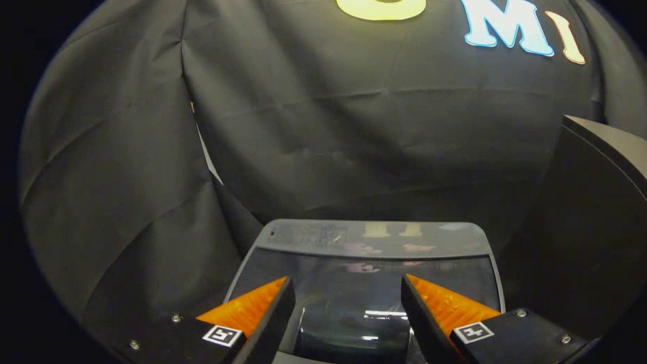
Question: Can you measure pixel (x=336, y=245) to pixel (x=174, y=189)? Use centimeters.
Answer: My estimate is 50.0 cm.

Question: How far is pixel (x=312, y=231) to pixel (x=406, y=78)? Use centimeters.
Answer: Straight line: 54.5 cm.

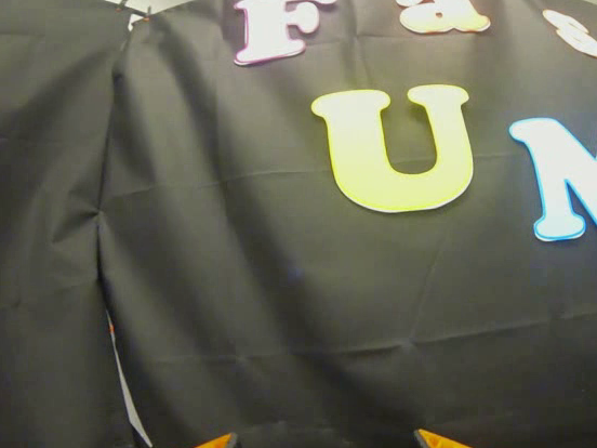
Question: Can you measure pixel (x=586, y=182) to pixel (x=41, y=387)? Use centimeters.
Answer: My estimate is 114.6 cm.

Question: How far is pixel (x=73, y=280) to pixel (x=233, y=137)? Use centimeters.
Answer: Straight line: 44.6 cm.

